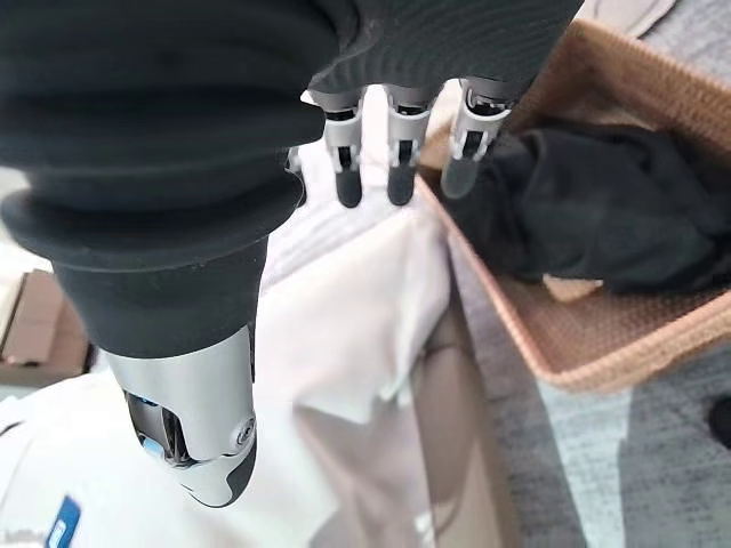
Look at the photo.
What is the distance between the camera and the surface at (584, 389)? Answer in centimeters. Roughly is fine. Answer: 34 cm.
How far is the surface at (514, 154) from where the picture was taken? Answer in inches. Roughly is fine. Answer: 17 in.
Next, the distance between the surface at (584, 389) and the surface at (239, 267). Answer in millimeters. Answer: 377 mm.
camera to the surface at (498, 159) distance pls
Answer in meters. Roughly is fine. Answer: 0.45 m.
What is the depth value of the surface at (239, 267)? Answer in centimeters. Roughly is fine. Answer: 6 cm.
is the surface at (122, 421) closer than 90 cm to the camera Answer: Yes.
